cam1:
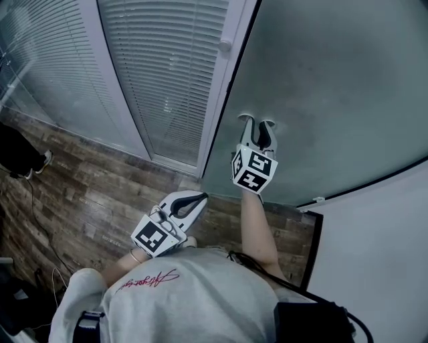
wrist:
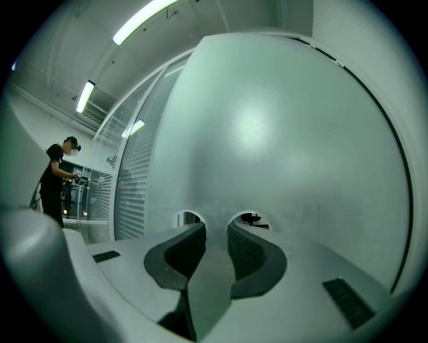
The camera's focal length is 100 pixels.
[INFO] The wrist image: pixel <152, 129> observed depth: 37.7 centimeters
